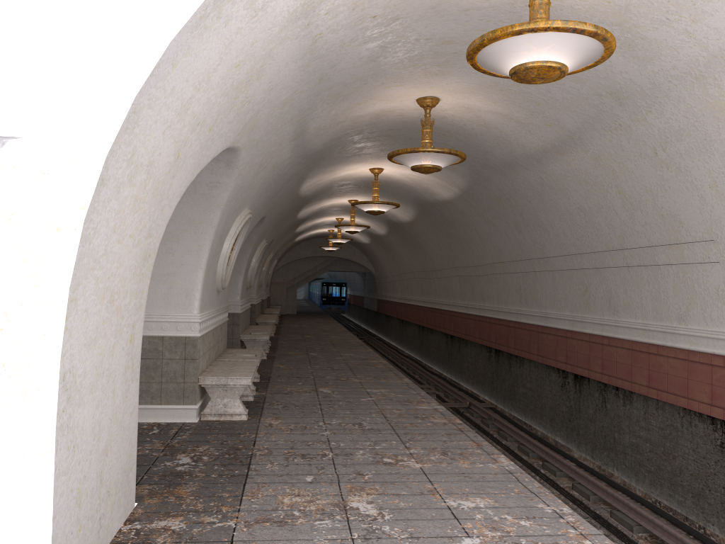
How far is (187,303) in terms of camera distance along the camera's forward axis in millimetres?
7182

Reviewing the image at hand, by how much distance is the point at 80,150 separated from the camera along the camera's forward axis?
16.8ft

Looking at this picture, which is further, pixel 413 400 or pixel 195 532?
pixel 413 400

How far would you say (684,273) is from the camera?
7.17m

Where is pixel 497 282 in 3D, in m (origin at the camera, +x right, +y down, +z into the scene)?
(2.94, 0.22, 13.70)

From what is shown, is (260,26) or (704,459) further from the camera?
(704,459)

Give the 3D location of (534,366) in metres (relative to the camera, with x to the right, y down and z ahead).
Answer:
(3.28, 1.80, 11.93)

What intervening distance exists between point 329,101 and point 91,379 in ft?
14.9

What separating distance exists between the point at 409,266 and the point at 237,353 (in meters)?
13.7

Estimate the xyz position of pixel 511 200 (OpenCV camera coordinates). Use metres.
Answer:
(2.58, -1.25, 10.88)

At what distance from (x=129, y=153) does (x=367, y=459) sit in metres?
3.71

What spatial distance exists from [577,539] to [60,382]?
3.25m

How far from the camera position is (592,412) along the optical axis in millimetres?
9635

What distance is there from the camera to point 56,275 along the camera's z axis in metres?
4.48

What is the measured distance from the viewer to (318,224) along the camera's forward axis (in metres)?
23.7

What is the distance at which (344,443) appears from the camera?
638 centimetres

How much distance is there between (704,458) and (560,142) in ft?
13.4

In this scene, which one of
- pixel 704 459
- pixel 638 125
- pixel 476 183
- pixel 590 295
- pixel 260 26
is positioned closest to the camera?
pixel 260 26

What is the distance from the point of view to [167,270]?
7.14 meters

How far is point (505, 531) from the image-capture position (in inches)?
164

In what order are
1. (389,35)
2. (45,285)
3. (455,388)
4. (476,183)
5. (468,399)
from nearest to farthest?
(45,285), (389,35), (476,183), (468,399), (455,388)

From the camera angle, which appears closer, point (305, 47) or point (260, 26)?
point (260, 26)

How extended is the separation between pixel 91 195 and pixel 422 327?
18086 mm
